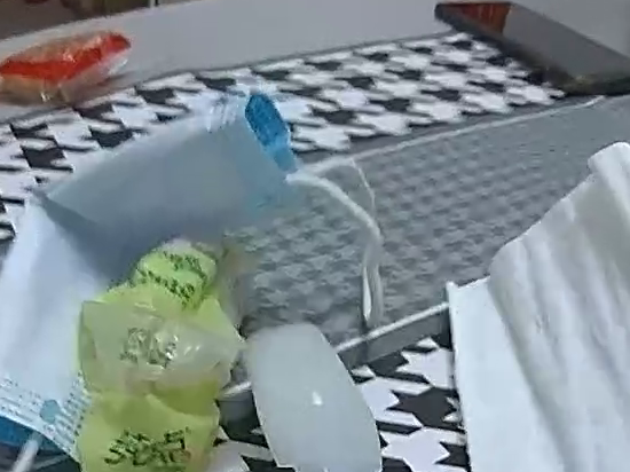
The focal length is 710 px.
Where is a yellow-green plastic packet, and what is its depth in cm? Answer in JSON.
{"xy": [154, 380], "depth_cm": 15.5}
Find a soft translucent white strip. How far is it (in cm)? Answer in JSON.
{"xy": [320, 426], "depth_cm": 13.0}
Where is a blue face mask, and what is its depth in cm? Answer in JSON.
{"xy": [148, 220], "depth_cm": 21.2}
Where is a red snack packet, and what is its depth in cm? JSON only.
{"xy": [62, 65], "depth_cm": 34.9}
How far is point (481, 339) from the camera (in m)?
0.21
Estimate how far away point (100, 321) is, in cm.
16.0
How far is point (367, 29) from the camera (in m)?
0.47
